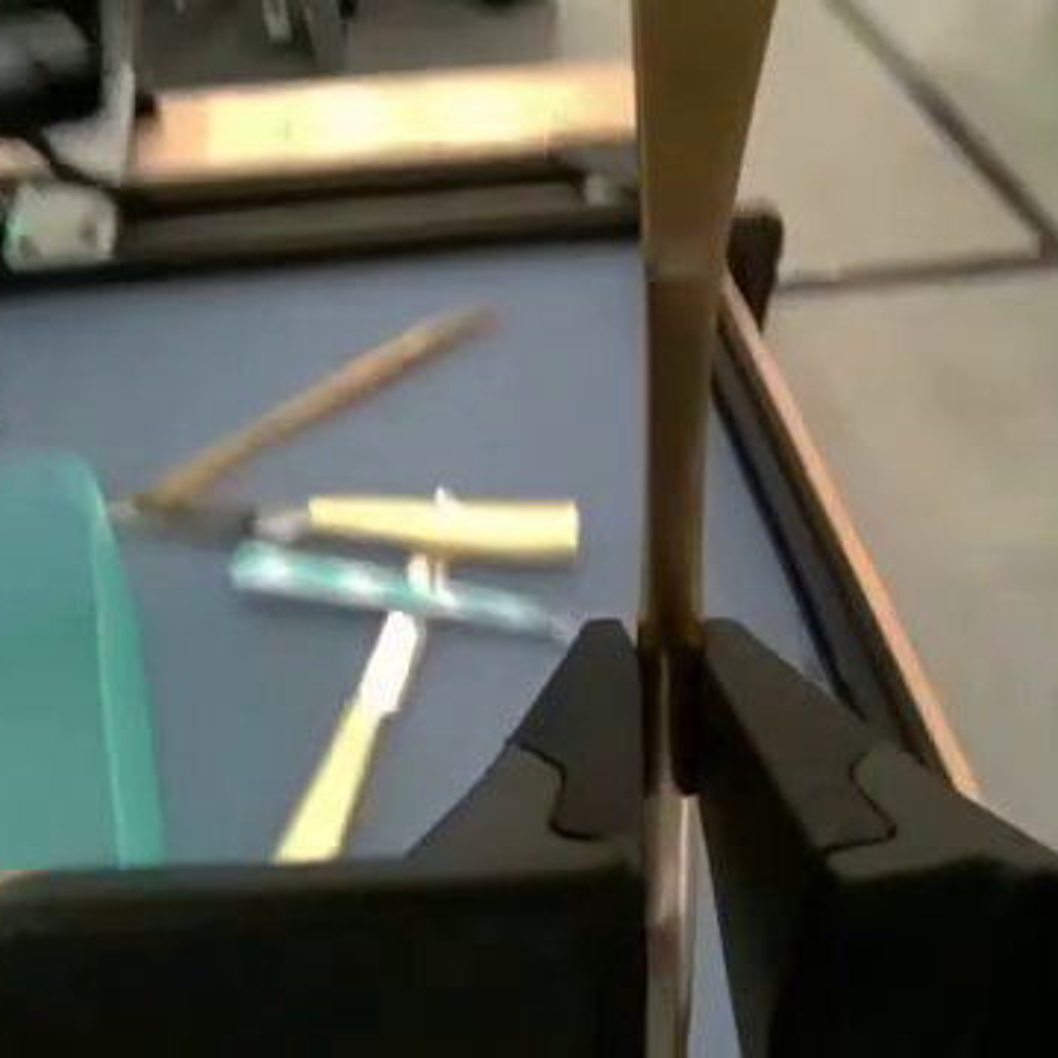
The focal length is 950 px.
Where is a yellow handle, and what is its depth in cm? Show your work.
Position in the image: (454, 530)
Edges: (309, 527), (577, 532)
Span in pixels = √((577 − 309)² + (532 − 527)²) = 268 px
Real span ≈ 11.3 cm
Depth = focal length × real span / span in pixels = 950 × 11.3 / 268 = 40.1 cm
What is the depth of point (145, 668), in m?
0.358
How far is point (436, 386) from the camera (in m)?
0.463
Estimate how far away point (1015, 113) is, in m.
2.383
